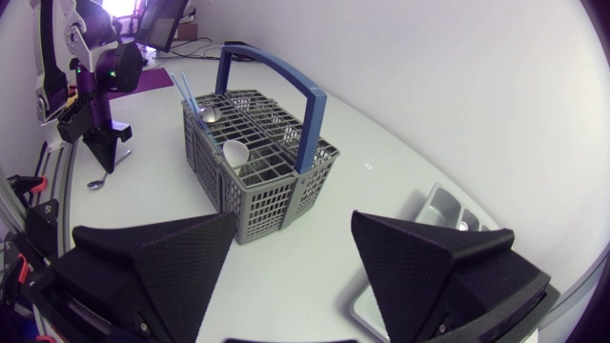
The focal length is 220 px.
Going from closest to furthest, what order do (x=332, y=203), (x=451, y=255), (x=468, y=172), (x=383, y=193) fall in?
(x=451, y=255), (x=332, y=203), (x=383, y=193), (x=468, y=172)

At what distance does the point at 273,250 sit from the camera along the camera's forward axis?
11.01 inches

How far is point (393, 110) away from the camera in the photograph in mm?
682

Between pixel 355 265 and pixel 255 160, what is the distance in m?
0.210

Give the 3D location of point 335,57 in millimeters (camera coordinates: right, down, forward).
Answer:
(156, -414, 792)

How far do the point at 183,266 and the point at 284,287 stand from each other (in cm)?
22.4

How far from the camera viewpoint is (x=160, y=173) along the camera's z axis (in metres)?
0.329

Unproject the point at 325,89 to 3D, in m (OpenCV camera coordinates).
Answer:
(0.124, -0.303, 0.878)

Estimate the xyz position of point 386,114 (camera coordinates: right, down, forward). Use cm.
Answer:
(31.9, -16.2, 70.8)

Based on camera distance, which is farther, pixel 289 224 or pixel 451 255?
pixel 289 224

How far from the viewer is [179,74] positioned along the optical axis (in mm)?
699

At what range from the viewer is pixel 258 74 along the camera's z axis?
2.792ft

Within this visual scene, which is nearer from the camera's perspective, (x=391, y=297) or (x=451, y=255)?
(x=451, y=255)

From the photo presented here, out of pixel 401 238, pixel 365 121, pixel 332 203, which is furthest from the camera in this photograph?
pixel 365 121

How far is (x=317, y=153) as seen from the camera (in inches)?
10.45

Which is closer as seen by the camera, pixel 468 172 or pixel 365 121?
pixel 468 172

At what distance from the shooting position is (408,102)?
0.633 meters

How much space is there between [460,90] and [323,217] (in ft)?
1.829

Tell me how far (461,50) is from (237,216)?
70.9cm

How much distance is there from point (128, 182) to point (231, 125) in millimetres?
220

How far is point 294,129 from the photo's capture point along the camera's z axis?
0.308 meters

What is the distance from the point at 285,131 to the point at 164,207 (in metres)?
0.217

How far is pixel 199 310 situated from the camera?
0.062 meters
